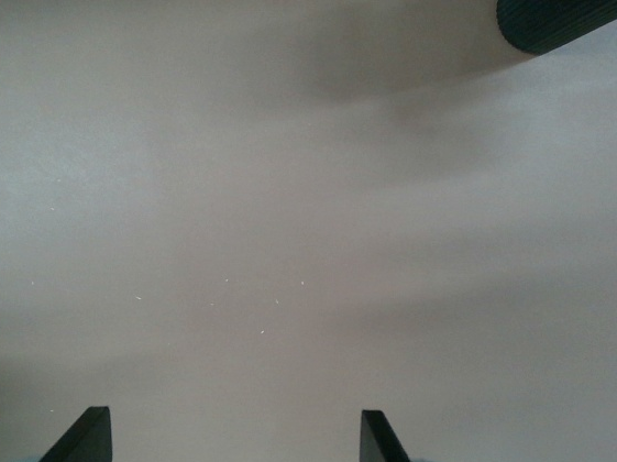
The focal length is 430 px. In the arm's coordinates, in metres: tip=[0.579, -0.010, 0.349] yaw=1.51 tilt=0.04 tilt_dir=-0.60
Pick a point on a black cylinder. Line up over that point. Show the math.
Black cylinder: at (537, 26)
Going straight down, the gripper lands at: (262, 271)
Error right in the image ~ 0.262 m
Error up in the image ~ 0.242 m
Image right, in the arm's axes = (cos(yaw), sin(yaw)) = (cos(1.51), sin(1.51)) = (0.061, 0.998)
Image up, in the arm's axes = (-sin(yaw), cos(yaw)) = (-0.998, 0.061)
Move = error right * image right + error up * image up = 0.262 * (0.061, 0.998) + 0.242 * (-0.998, 0.061) = (-0.226, 0.276) m
New position = tip + move = (0.579, -0.010) + (-0.226, 0.276) = (0.353, 0.266) m
Distance to move = sqrt((-0.226)**2 + 0.276**2) = 0.357 m
Already lined up (within 0.02 m)? 0.357 >= 0.02, so no
